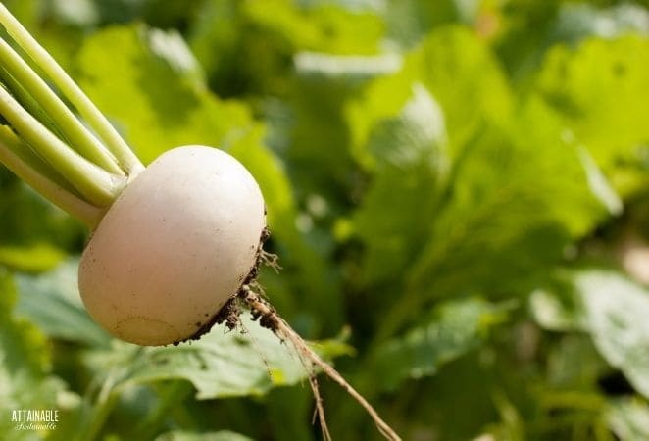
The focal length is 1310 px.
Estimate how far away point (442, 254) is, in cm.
63.7
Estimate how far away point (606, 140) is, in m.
0.664
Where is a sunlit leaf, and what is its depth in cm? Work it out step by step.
Location: (216, 362)
Edges: (92, 362), (347, 352)
Apparent size = sqrt((347 - 92)^2 + (362 - 352)^2) = 255 px
Actual size: about 10.1 cm
Distance from the camera = focal length * actual size / apparent size = 1310 * 10.1 / 255 = 51.9 cm
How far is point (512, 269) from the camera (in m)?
0.639
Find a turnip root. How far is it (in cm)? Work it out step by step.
Location: (173, 246)
Edges: (110, 332), (237, 162)
Apparent size = sqrt((237 - 110)^2 + (332 - 162)^2) = 212 px
Actual size: about 7.4 cm
Distance from the camera = focal length * actual size / apparent size = 1310 * 7.4 / 212 = 45.7 cm
